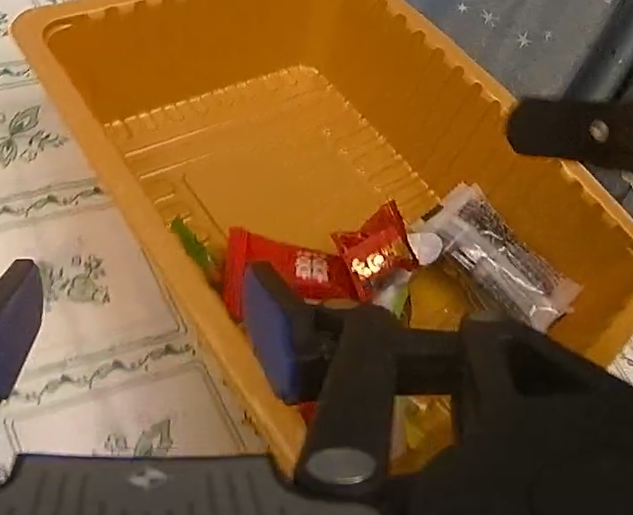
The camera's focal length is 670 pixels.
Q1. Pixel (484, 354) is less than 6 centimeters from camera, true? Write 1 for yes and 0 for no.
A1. 0

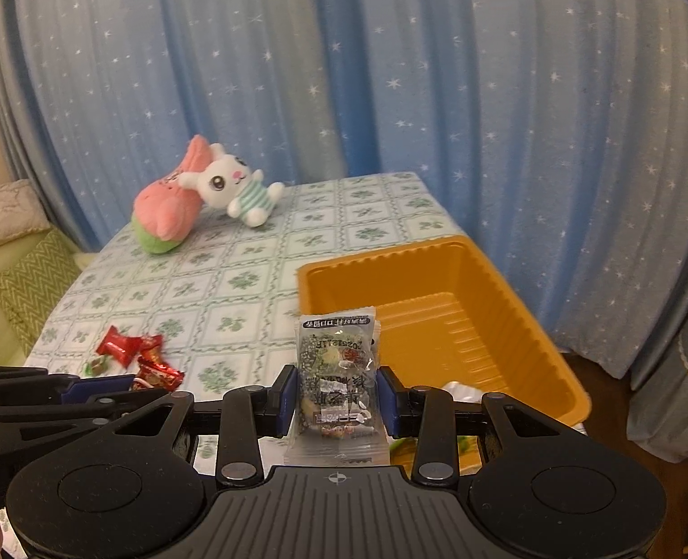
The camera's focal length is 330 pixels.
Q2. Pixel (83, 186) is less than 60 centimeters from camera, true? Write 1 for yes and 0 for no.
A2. 0

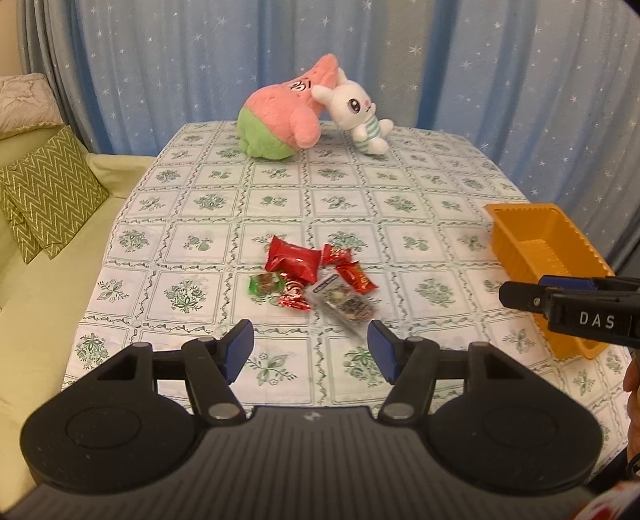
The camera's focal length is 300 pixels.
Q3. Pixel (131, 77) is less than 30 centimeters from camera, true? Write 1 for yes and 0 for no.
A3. 0

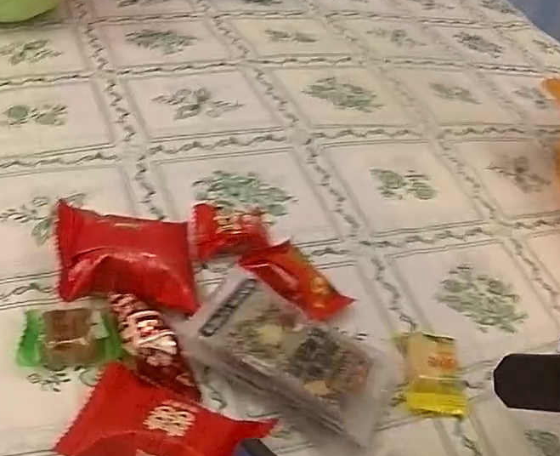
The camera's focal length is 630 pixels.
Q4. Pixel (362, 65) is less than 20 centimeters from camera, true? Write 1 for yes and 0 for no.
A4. 0

